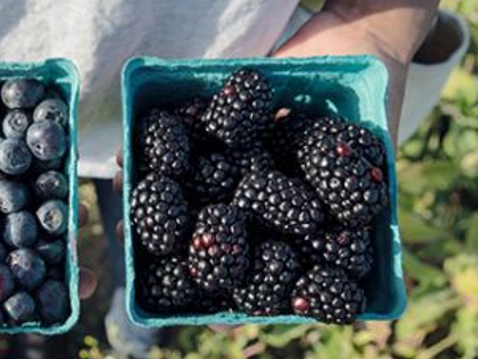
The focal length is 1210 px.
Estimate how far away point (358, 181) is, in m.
0.462
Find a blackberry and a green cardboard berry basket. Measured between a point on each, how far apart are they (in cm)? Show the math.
Blackberry: at (280, 204), depth ≈ 46.9 cm
Green cardboard berry basket: at (289, 91), depth ≈ 51.2 cm
Difference across the image ≈ 4.9 cm
Depth difference = 51.2 - 46.9 = 4.3 cm
Total distance = √(difference across the image² + depth difference²) = √(4.9² + 4.3²) = 6.5 cm
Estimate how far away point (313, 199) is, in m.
0.474
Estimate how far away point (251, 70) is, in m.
0.483
